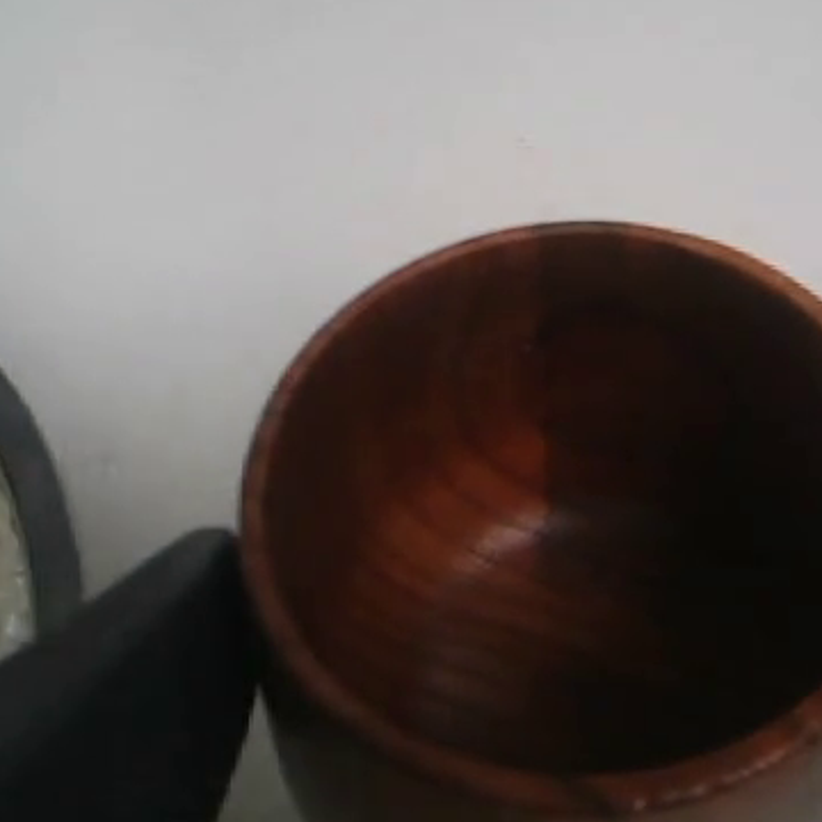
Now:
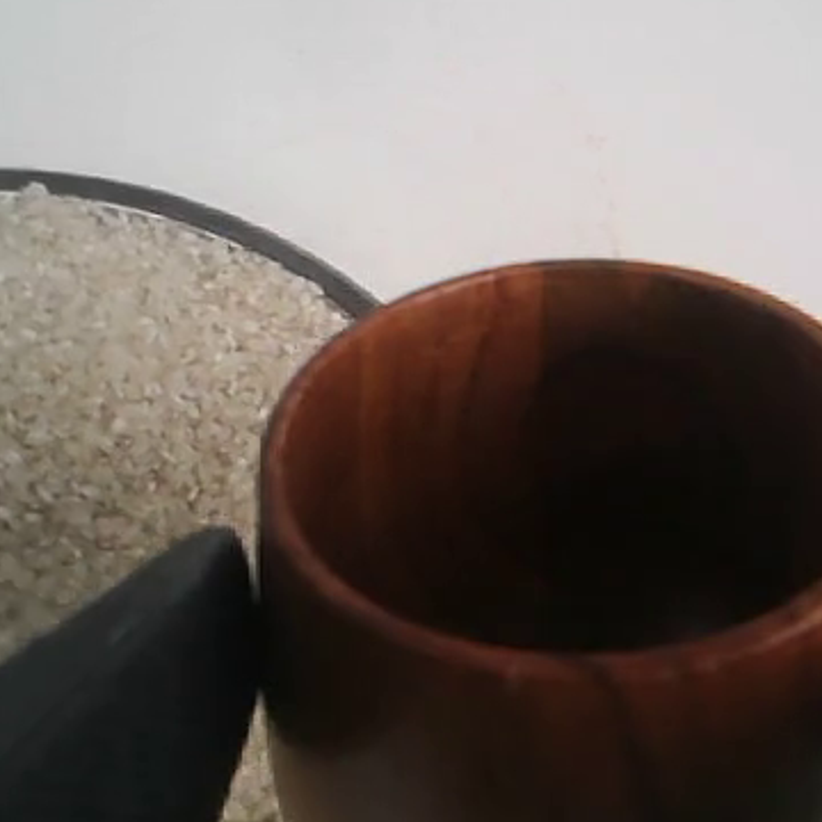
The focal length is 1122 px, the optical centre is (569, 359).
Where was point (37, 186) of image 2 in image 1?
out of view
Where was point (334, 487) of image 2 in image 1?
moved
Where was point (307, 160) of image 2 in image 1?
[143, 235]
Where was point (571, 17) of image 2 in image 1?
[577, 69]
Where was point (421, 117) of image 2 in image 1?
[318, 187]
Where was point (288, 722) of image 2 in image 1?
on the gripper
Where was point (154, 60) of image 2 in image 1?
[17, 125]
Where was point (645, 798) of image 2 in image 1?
moved
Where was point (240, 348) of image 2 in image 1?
out of view
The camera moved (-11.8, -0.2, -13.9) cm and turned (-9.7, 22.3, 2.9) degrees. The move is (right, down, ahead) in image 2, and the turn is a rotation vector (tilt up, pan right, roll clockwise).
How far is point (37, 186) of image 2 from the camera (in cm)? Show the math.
In image 1: out of view, so can't triangulate
Depth ≈ 27.0 cm
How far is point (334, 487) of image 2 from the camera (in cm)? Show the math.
In image 1: it moved, so can't triangulate
Depth ≈ 12.7 cm
